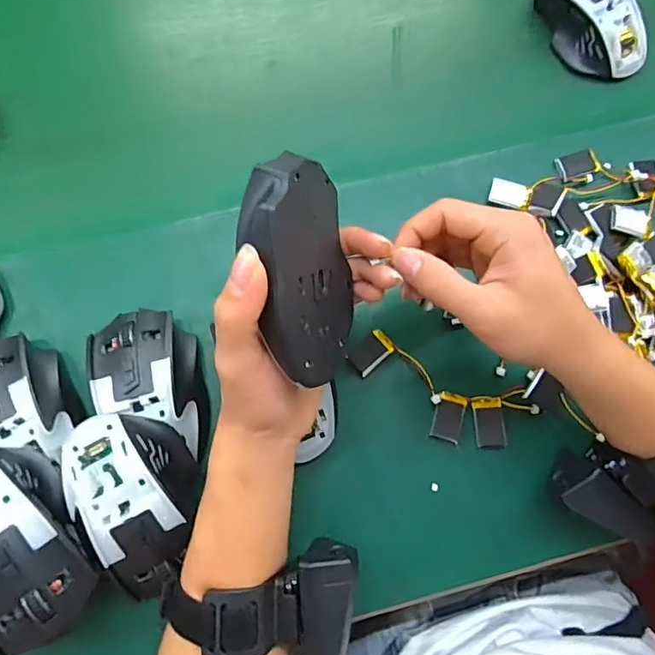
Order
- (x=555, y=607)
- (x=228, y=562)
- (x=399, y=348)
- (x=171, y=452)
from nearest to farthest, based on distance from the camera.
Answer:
(x=228, y=562) < (x=171, y=452) < (x=399, y=348) < (x=555, y=607)

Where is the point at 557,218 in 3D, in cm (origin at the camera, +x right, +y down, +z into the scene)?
(17.8, -8.5, 39.4)

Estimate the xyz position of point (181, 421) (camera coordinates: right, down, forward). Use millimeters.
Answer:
(-95, 61, 345)

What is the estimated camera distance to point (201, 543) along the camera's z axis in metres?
0.29

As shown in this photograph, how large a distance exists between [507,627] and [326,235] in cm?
33.0

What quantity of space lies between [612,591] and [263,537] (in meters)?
0.33

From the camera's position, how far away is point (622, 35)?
1.392ft

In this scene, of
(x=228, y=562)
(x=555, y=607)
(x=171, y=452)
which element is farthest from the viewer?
(x=555, y=607)

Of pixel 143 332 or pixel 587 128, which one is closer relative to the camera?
pixel 143 332

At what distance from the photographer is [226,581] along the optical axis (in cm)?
29.1

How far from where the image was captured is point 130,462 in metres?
0.31

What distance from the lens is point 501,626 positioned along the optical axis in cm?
40.4

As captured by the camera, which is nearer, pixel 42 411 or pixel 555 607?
pixel 42 411

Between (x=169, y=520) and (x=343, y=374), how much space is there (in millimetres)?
146

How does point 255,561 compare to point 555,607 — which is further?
point 555,607

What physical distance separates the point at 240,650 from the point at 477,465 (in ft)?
0.61

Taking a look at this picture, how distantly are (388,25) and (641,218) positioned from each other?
0.27 metres

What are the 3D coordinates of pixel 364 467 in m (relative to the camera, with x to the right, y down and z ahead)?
(0.026, 0.098, 0.373)

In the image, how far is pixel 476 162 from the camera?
41.0cm

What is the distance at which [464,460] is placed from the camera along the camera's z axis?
0.36 meters

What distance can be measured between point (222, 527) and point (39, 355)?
0.18 meters

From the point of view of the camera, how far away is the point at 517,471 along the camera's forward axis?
0.36 meters

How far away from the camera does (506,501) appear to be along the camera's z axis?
35.9cm
